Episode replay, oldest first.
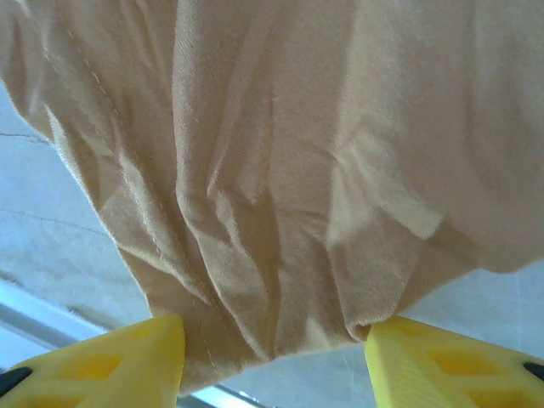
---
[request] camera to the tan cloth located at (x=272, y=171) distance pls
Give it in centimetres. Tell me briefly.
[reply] About 8.7 cm from the camera.
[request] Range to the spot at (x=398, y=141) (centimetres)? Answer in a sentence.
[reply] The spot at (x=398, y=141) sits about 8.0 cm away.
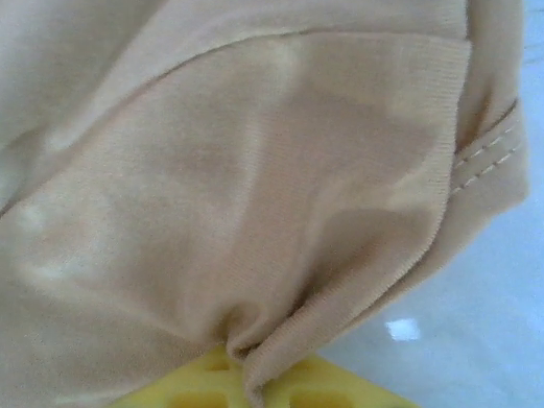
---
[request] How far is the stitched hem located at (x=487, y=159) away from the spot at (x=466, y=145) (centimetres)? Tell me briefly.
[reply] Close to 0.5 cm.
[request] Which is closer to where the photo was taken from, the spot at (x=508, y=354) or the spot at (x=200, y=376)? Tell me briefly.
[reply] The spot at (x=200, y=376), it seems.
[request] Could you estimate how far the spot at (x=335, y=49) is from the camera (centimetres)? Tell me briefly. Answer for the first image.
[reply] 7.6 cm, roughly.
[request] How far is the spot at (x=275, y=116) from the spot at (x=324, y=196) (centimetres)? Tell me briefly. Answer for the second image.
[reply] Roughly 1.9 cm.
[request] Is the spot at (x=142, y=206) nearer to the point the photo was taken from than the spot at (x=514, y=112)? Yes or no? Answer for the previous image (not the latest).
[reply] No.
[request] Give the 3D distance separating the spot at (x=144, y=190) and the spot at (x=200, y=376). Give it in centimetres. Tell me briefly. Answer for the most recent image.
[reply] 4.0 cm or so.
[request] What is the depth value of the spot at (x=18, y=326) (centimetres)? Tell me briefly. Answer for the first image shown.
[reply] Approximately 11.8 cm.
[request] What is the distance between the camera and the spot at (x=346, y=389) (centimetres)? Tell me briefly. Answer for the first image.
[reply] Roughly 10.6 cm from the viewpoint.
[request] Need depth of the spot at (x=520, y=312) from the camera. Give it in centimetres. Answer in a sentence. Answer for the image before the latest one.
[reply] That's 9.0 cm.
